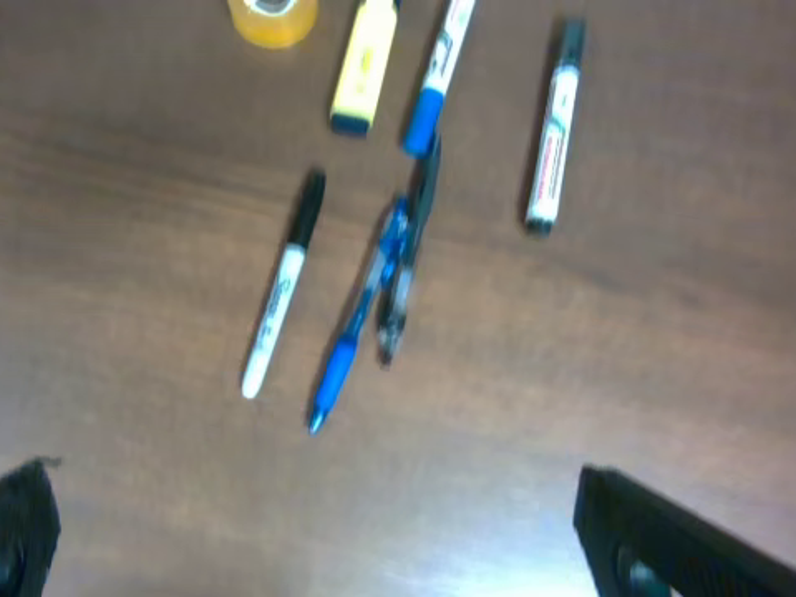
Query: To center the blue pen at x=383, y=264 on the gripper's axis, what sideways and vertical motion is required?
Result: 1.3 inches to the right / 1.6 inches down
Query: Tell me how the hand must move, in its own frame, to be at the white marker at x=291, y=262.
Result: 0.8 inches to the left / 1.5 inches down / 8.5 inches forward
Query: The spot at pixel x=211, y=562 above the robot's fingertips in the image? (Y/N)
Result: N
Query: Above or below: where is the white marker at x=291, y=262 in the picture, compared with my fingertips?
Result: above
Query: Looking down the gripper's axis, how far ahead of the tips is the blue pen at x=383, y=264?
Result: 8.6 inches
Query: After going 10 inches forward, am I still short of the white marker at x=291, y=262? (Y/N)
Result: N
